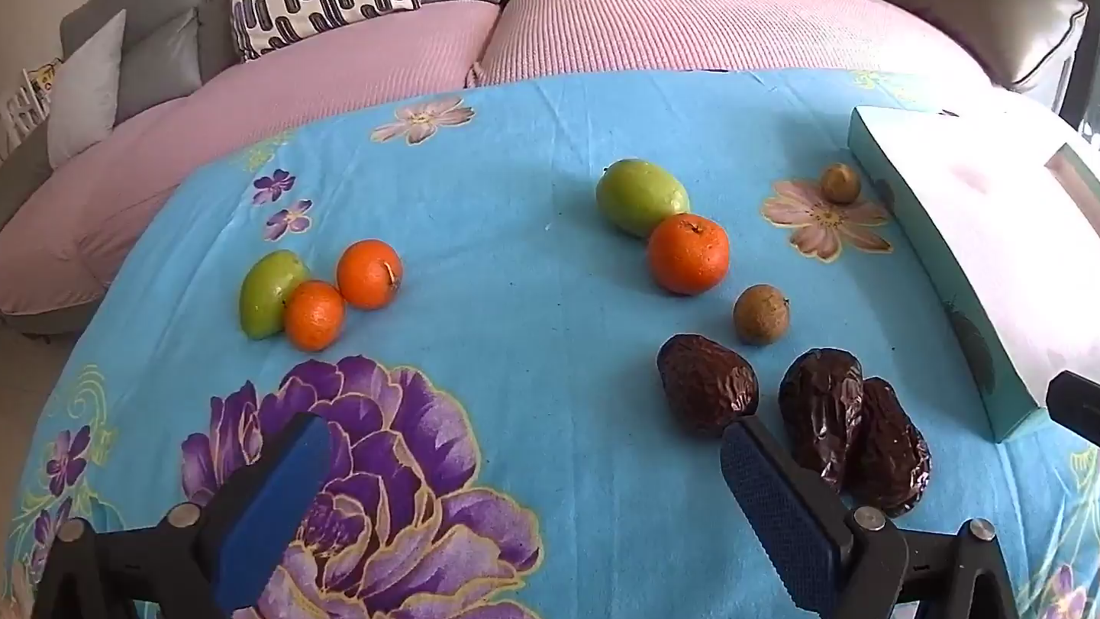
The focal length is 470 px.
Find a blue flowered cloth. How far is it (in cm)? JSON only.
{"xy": [516, 548], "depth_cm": 14.3}
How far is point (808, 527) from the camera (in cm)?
6.2
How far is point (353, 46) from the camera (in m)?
0.61
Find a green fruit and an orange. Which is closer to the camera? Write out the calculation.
Green fruit: at (635, 193), depth ~ 22.6 cm
Orange: at (690, 248), depth ~ 19.6 cm
Compare the depths: 19.6 < 22.6
Answer: orange
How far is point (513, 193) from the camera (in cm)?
28.4
